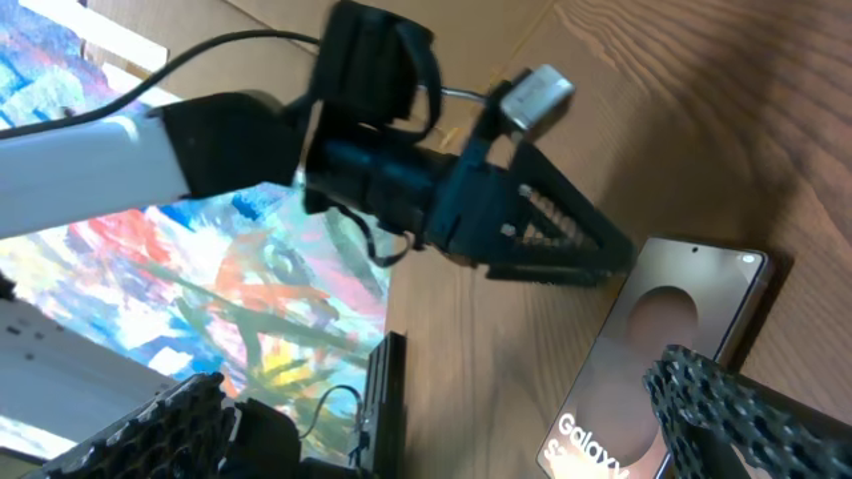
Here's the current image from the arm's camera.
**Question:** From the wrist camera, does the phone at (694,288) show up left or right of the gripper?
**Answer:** right

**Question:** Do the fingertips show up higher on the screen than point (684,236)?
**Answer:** no

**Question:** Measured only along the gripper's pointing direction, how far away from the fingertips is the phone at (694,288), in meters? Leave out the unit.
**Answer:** 0.123

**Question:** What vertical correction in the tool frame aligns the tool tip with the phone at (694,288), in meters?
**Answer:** down: 0.046

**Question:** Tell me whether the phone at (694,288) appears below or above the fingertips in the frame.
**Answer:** above

